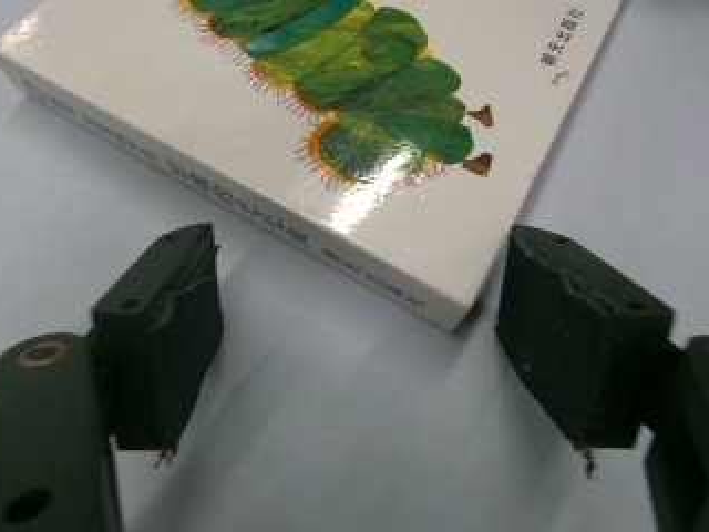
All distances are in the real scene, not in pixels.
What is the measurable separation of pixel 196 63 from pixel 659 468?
0.11 metres

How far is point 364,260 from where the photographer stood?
0.09 metres

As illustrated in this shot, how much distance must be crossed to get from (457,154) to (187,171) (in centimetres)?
5.8

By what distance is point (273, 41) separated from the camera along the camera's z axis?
11.1 cm

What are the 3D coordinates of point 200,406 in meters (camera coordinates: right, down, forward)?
(-0.032, 0.029, 0.098)

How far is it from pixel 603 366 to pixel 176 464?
7.8cm

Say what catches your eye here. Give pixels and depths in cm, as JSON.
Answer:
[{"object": "board book", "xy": [304, 134], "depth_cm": 10.0}]

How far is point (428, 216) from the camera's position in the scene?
9.5 cm

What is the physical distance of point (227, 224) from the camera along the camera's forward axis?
0.11m

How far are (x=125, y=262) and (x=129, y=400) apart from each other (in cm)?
5.3

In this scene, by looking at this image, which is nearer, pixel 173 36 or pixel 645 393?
pixel 645 393

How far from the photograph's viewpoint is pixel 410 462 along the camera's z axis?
3.79 inches

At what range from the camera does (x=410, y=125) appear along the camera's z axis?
104 mm

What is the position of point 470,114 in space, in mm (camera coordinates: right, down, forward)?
(25, -34, 108)

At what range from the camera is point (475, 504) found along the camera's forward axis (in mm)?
94

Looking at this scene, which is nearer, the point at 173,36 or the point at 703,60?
the point at 173,36

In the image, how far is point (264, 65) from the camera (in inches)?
4.21

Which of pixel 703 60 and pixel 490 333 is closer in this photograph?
pixel 490 333
